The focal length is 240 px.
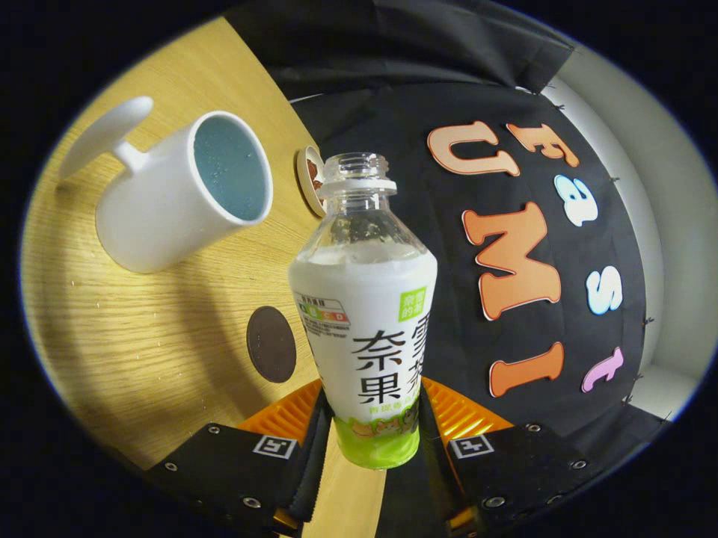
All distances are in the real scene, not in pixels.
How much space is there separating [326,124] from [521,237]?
0.81m

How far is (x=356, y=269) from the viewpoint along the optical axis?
0.07 metres

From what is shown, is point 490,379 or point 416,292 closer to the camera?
point 416,292

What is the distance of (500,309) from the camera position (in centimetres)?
58.0

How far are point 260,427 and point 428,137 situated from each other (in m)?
0.91

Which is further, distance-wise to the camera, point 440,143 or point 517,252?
point 440,143

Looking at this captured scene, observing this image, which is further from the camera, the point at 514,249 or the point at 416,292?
the point at 514,249

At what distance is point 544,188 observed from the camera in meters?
0.62

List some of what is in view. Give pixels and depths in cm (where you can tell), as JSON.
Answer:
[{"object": "small round lid-like disc", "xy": [310, 179]}, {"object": "wooden counter", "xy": [137, 359]}, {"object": "white cup", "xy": [182, 190], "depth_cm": 6.5}, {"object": "bottle", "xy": [363, 314], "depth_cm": 7.5}, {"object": "dark round coaster", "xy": [271, 344], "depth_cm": 25.8}]

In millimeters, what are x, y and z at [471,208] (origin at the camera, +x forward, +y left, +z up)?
(636, -321, 206)

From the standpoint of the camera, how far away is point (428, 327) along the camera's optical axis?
0.61 metres

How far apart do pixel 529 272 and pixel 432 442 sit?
688 millimetres

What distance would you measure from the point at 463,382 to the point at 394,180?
2.329ft

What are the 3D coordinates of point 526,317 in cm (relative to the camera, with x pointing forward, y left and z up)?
(57.0, -47.5, -15.4)

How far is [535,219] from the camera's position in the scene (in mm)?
600

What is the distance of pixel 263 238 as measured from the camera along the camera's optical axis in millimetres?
312

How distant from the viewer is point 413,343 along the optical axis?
0.287 ft

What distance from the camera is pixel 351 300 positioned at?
2.90 inches
